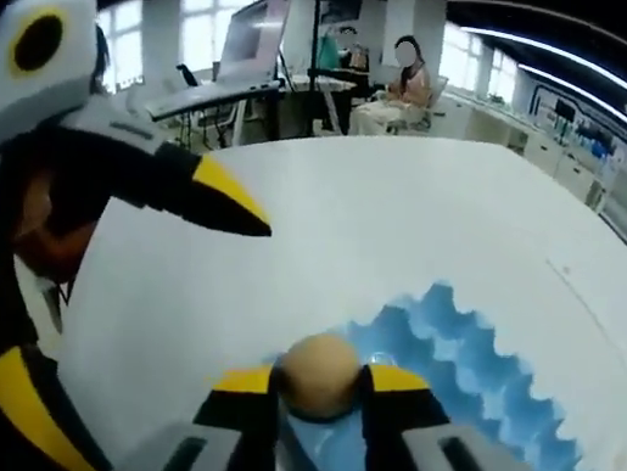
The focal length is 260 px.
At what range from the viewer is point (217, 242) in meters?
0.245

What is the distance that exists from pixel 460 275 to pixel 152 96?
14.214 ft

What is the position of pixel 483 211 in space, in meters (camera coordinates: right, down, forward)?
(0.259, -0.040, 0.327)

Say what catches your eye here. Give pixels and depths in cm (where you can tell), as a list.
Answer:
- blue egg tray (463,365)
- tan egg (318,375): 9.9 cm

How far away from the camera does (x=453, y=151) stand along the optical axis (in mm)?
546

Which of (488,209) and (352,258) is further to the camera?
(488,209)

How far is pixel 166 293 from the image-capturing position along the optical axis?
0.191m

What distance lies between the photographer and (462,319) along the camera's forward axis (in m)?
0.156

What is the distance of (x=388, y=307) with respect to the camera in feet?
0.516

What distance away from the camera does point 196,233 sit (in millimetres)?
256

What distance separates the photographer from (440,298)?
0.170m

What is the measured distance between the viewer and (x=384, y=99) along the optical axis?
196.1cm

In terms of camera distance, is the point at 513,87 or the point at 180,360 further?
the point at 513,87

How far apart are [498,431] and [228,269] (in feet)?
0.786

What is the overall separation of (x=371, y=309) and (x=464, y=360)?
3.28 inches

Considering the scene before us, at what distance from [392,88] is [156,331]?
2323mm

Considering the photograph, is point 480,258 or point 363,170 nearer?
point 480,258

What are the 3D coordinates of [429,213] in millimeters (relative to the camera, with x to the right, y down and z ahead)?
(149, -30, 307)
